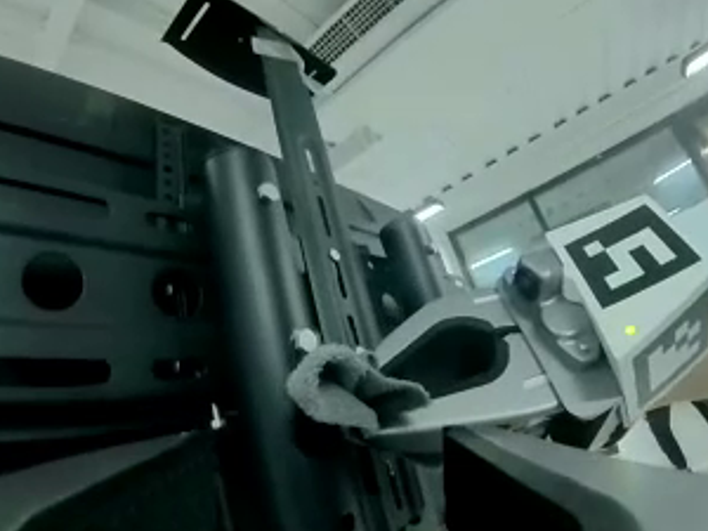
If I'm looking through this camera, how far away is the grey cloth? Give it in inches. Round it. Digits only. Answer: 6
